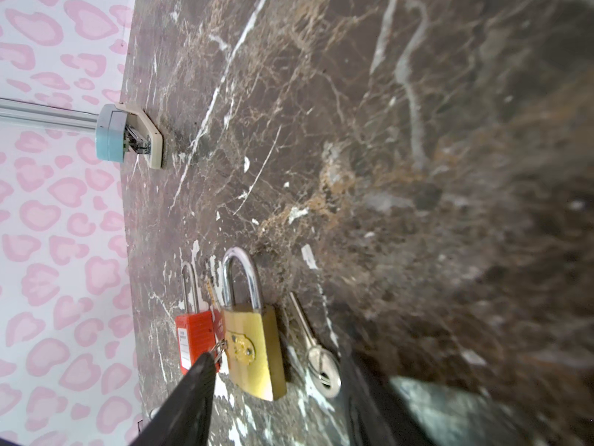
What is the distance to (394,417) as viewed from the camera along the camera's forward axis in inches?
2.59

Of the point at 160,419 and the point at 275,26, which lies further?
the point at 275,26

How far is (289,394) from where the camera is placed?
12.8 cm

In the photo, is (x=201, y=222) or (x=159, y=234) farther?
(x=159, y=234)

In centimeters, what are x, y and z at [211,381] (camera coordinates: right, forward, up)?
(-3.0, 8.5, -5.2)

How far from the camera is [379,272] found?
88mm

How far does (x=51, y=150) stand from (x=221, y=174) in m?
0.703

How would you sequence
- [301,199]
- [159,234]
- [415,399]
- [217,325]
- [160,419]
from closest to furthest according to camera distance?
[160,419]
[415,399]
[301,199]
[217,325]
[159,234]

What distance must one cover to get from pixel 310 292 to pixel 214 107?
0.141 m

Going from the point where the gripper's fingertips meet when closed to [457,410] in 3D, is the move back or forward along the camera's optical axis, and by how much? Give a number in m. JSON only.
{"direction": "back", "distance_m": 0.021}

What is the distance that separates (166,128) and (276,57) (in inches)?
8.13

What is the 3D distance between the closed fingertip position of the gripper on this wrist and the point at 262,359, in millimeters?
29

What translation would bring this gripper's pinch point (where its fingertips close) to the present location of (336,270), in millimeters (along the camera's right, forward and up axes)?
(24, 8, 33)

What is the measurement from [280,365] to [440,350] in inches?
2.99

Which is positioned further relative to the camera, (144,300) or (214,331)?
(144,300)

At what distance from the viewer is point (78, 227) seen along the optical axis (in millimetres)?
583

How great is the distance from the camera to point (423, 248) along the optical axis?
0.077m

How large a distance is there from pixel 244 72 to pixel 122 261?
677 millimetres

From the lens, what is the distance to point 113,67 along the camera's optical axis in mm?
507

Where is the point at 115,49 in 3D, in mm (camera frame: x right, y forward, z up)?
(-362, 468, 323)

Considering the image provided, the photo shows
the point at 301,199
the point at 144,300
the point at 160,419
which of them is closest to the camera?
the point at 160,419

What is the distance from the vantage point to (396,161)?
82 mm

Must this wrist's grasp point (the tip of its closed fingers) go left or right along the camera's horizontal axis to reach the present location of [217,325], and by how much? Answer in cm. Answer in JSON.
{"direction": "left", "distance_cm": 5.3}

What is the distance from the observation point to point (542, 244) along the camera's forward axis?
0.194ft

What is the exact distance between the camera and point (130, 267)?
54.3 centimetres

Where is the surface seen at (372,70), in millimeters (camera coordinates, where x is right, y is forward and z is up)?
(25, 86, 47)

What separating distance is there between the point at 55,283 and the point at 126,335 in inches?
7.92
